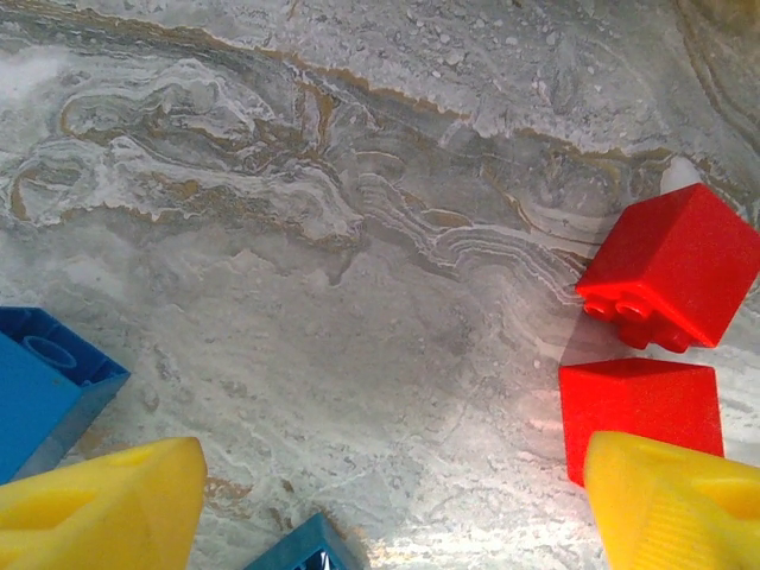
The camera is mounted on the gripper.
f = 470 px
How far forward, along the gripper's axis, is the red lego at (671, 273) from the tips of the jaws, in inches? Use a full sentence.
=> Projected onto the approach axis, the distance from the fingertips to the red lego at (671, 273) comes to 2.1 in.
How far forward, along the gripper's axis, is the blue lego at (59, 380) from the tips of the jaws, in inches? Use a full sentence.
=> Projected onto the approach axis, the distance from the fingertips to the blue lego at (59, 380) comes to 0.5 in.
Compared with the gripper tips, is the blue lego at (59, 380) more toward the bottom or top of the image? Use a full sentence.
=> The blue lego at (59, 380) is closer to the top edge than the gripper tips.
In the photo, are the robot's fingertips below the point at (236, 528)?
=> No.
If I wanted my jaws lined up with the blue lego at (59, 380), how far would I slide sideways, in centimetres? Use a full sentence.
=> The lateral move that lines the hand up with the blue lego at (59, 380) is 7.3 cm to the left.
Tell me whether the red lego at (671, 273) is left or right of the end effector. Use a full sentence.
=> Compared with the jaws, the red lego at (671, 273) is off to the right.
